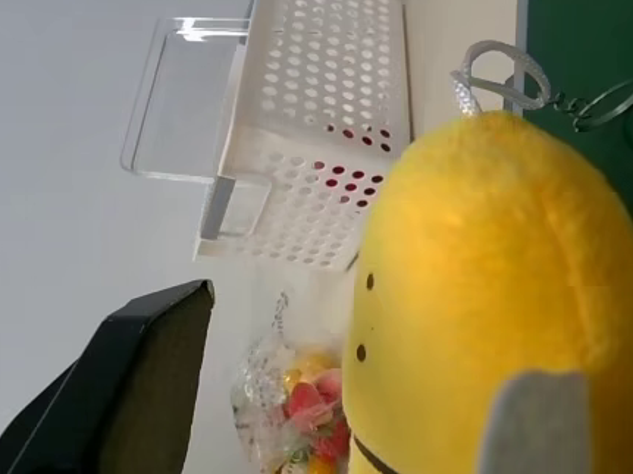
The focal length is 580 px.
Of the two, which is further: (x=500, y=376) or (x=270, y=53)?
(x=270, y=53)

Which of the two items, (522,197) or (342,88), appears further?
(342,88)

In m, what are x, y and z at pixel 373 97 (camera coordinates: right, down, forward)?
(0.042, -0.101, 0.424)

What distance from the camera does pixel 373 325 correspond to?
9.0 centimetres

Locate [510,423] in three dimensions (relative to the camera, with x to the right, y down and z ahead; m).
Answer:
(0.022, 0.021, 0.064)

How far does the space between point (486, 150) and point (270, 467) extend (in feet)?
1.31

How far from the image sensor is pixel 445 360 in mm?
72

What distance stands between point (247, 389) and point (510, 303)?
397 mm

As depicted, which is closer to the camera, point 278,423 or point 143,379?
point 143,379

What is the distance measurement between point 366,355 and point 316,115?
0.32m

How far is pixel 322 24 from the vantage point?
1.471ft

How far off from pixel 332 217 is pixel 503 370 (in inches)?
15.65

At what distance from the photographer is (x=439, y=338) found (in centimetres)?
7.3

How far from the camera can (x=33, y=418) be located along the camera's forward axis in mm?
64

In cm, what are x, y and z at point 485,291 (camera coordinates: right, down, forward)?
(2.0, 0.6, 6.8)

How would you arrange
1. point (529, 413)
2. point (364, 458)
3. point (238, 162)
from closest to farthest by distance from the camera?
point (529, 413), point (364, 458), point (238, 162)

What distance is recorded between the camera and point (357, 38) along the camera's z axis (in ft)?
1.49

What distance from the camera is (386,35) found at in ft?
1.53

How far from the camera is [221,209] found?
1.463 ft

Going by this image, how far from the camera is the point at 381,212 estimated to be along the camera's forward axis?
3.62 inches

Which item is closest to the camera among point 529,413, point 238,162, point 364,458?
point 529,413

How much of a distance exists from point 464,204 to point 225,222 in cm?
39.7

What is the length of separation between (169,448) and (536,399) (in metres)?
0.05
